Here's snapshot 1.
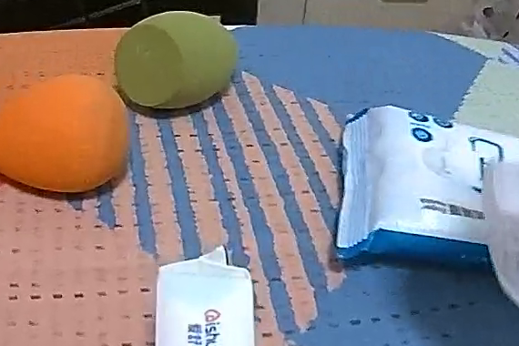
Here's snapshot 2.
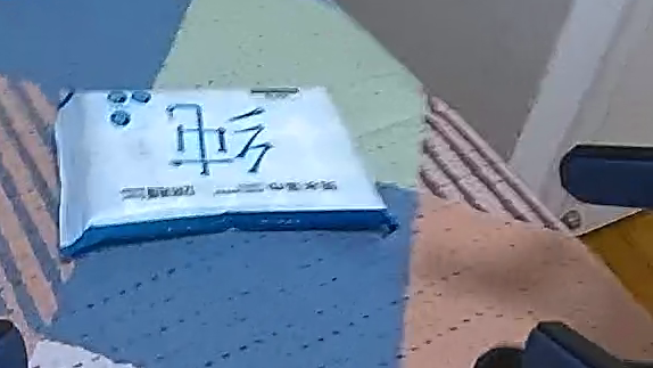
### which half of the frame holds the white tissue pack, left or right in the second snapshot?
left

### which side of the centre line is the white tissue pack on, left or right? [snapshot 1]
right

